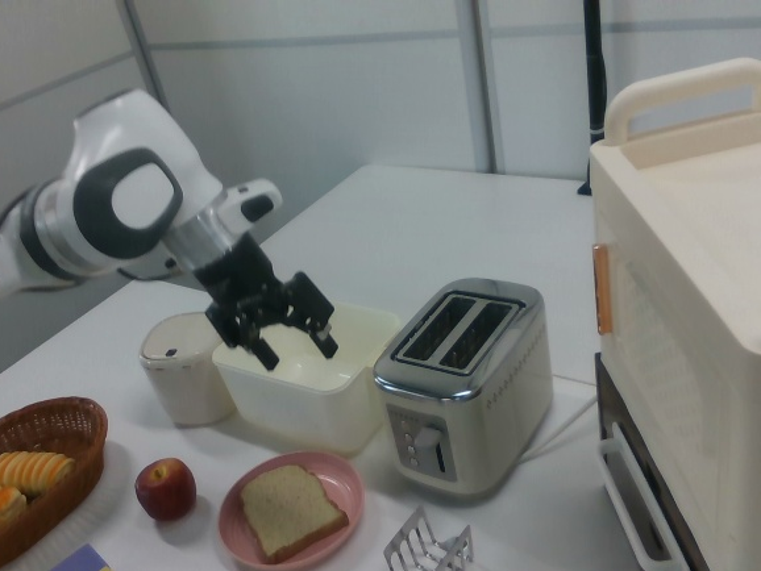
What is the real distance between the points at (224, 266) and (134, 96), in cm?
18.4
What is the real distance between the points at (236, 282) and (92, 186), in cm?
18.6
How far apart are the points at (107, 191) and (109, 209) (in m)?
0.02
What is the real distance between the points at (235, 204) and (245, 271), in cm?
7.0
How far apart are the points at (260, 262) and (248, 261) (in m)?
0.02
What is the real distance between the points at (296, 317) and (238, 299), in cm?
6.6
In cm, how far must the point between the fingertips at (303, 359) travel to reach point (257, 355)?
5.4
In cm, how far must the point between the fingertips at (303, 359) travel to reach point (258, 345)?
5.6
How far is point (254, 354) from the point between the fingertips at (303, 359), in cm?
5.8
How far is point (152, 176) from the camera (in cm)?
72.3
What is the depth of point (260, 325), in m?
0.88
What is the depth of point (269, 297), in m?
0.85
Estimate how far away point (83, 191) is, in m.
0.69
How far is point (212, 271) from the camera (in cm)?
81.5
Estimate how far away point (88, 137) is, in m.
0.73
